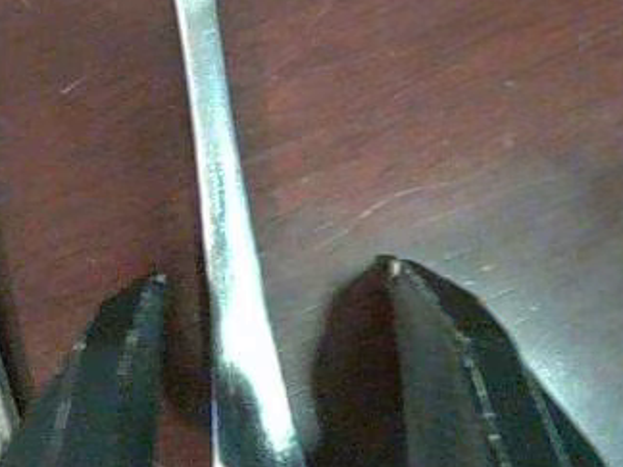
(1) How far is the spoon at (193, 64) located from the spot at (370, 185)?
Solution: about 3.1cm
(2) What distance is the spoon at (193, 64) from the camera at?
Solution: about 11.1cm
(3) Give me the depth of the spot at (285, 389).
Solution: about 10.7cm
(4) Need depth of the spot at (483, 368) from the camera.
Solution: about 8.1cm
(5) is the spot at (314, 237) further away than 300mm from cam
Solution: no
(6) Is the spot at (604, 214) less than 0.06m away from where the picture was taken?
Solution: no
